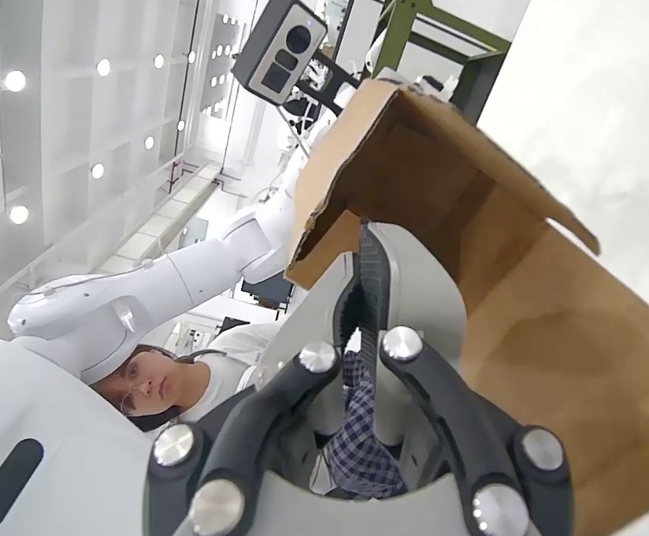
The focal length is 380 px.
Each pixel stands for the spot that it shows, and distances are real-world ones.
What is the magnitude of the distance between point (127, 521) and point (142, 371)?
550mm

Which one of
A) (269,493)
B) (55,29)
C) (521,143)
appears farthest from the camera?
(55,29)

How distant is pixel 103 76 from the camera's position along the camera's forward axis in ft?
16.372

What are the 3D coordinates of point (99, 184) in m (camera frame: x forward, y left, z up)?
(5.669, 3.210, 1.199)

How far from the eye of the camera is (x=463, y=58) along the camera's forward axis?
99.3cm

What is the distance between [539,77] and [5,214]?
5407 mm

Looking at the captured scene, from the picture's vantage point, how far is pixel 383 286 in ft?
0.329

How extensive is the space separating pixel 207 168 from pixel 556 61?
7046mm

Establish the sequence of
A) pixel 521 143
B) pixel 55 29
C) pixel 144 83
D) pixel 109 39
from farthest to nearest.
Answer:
pixel 144 83 → pixel 109 39 → pixel 55 29 → pixel 521 143

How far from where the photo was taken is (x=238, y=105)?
6.327m

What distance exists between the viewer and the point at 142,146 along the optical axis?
6303 millimetres

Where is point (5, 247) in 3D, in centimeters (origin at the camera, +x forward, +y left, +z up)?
(444.0, 353.4, 23.1)

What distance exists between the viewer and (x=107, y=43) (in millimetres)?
4865

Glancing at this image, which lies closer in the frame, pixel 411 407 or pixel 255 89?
pixel 411 407

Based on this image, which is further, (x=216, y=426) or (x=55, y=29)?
(x=55, y=29)

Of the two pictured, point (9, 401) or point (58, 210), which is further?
point (58, 210)

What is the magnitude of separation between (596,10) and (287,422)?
0.534 metres

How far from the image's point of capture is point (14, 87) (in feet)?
12.861

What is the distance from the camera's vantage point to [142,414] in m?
0.844

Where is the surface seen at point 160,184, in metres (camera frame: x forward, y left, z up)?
(6.732, 2.809, 1.436)

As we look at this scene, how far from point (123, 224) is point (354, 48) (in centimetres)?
566.1

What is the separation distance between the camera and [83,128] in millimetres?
4973

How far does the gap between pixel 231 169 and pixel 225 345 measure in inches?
233.71
